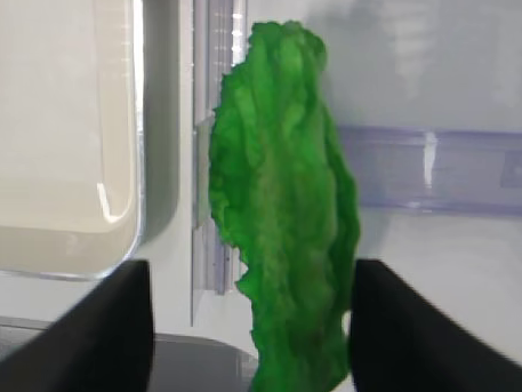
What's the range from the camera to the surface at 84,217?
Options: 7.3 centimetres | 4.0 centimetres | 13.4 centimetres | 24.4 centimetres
24.4 centimetres
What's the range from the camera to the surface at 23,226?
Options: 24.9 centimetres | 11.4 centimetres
24.9 centimetres
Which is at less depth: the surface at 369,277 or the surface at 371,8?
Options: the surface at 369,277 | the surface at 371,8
the surface at 369,277
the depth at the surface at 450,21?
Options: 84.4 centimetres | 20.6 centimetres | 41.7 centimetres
20.6 centimetres
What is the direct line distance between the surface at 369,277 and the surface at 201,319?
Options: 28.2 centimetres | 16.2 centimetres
16.2 centimetres
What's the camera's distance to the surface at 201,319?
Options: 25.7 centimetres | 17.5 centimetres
25.7 centimetres
